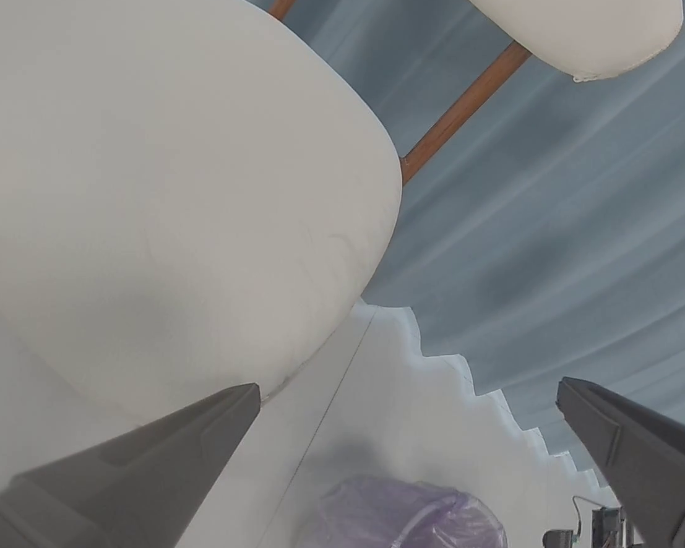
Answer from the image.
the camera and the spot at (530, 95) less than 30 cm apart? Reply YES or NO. NO
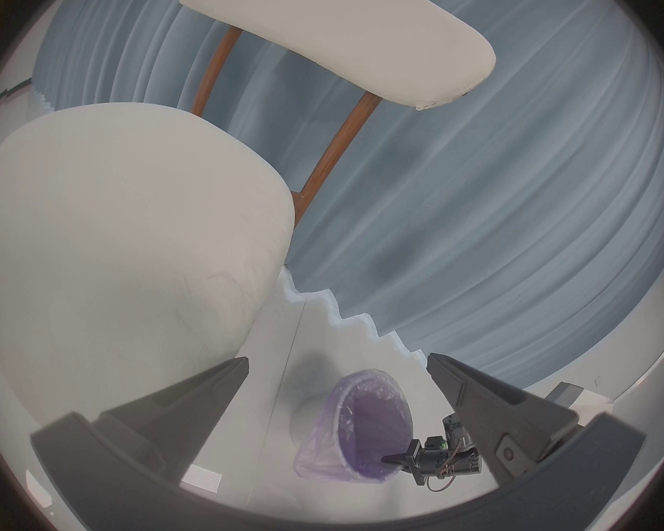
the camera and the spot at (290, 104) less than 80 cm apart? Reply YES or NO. YES
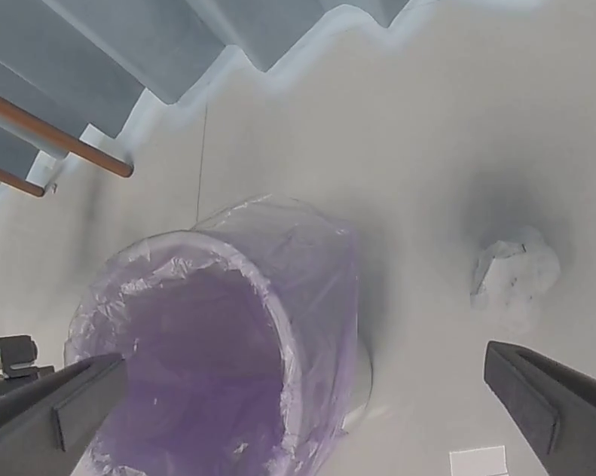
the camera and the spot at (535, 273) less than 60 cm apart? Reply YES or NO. YES
